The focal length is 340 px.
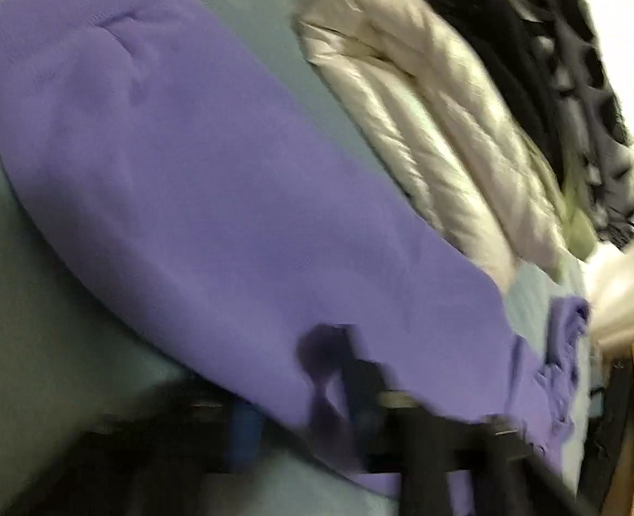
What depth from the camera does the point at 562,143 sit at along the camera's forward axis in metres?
0.183

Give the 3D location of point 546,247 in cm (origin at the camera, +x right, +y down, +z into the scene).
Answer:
(18.1, -0.7, 22.2)

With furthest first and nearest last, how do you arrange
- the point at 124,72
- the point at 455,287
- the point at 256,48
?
the point at 455,287
the point at 256,48
the point at 124,72

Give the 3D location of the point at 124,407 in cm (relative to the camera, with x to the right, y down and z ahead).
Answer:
(-5.6, 4.5, 8.1)

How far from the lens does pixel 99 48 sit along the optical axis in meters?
0.089

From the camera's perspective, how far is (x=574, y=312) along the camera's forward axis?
48.3 centimetres

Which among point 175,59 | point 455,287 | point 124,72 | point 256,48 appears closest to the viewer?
point 124,72

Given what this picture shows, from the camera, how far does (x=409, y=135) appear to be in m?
0.209

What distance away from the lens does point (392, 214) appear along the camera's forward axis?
19.5 cm

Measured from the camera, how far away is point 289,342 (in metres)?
0.122

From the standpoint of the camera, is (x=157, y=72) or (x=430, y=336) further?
(x=430, y=336)

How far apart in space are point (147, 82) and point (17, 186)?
65 mm

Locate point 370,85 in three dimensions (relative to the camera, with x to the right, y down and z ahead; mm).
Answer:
(37, -113, 200)

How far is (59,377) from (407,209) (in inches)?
8.01

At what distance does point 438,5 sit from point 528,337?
37.6 centimetres

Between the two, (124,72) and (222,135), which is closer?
(124,72)

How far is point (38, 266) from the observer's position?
7.3 centimetres

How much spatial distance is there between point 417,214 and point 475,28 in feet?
0.436

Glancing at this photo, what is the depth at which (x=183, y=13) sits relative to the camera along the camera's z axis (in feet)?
0.398

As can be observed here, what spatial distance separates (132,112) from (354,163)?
0.123m

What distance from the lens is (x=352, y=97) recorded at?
0.667ft

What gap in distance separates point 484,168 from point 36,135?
24.1cm
